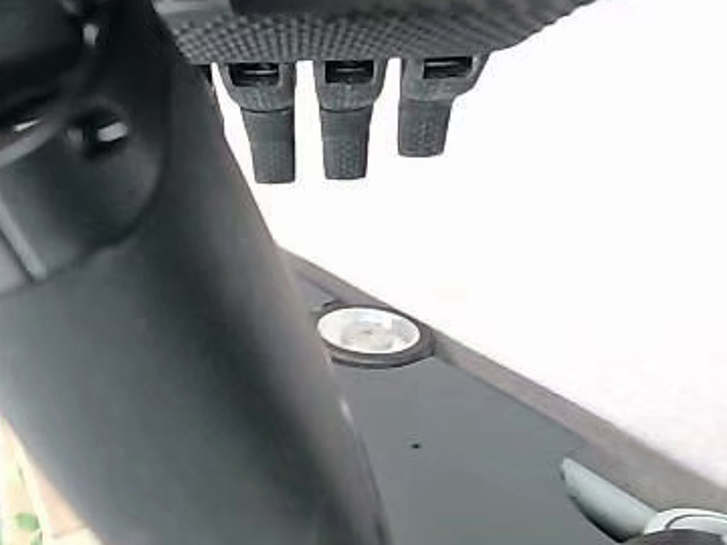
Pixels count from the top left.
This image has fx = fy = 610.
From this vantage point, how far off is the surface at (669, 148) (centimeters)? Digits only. 64.9
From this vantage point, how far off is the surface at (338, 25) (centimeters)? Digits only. 7.9
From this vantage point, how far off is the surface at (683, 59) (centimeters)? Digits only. 62.4
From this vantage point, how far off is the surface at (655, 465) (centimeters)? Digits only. 71.6
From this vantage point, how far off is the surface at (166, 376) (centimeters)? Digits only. 6.0
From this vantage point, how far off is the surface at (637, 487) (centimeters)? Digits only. 69.2
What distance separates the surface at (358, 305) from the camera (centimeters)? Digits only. 103.0
